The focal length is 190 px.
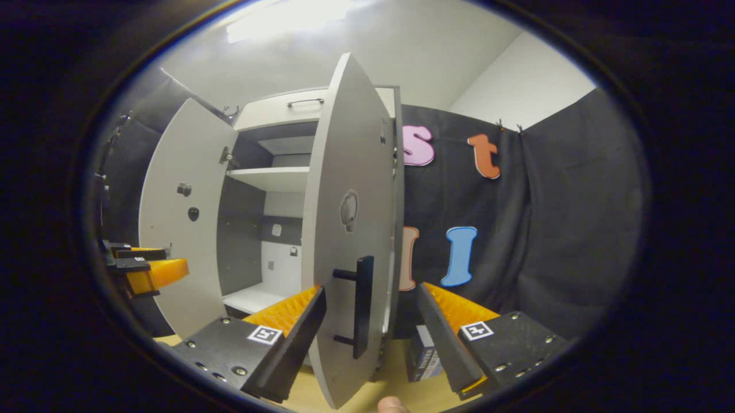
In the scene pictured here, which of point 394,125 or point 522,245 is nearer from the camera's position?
point 394,125

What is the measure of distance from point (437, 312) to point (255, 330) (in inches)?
4.16

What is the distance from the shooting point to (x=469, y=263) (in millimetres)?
687

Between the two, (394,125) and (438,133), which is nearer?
(394,125)

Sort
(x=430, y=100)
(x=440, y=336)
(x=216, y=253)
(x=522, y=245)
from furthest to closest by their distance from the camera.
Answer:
1. (x=430, y=100)
2. (x=522, y=245)
3. (x=216, y=253)
4. (x=440, y=336)

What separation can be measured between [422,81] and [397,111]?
138.1 cm

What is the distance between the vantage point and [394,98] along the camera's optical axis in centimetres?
41.0

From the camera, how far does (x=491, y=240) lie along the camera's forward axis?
0.671 m

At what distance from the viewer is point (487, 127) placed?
0.721m

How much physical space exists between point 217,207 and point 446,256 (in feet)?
2.709

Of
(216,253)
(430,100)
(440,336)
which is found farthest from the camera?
(430,100)

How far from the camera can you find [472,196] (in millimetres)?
694

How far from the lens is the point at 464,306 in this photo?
0.309 feet

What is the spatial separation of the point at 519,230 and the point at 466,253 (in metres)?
0.290

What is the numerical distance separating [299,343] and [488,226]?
82.9 cm

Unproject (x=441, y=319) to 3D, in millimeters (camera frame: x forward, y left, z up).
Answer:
(84, -43, -73)

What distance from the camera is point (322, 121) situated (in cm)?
16.9

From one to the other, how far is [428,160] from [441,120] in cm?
28.0

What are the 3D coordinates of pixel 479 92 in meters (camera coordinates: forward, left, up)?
(1.015, -0.916, 1.112)

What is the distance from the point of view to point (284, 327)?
3.03 inches

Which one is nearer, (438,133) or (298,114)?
(298,114)

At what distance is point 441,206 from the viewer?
70.7 centimetres

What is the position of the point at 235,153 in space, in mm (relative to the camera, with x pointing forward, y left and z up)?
(408, 385, 187)
